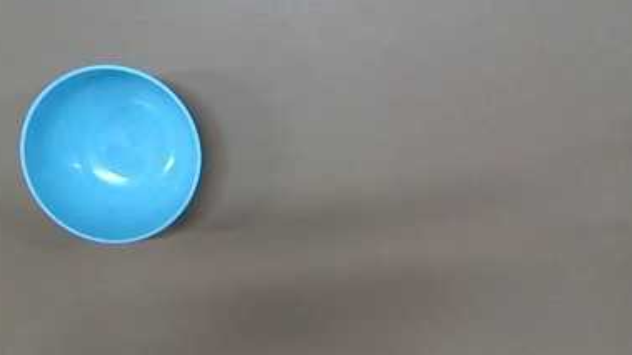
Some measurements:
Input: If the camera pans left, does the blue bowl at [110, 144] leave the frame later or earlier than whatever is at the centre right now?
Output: later
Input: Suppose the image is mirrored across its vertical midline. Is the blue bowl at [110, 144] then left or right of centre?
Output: right
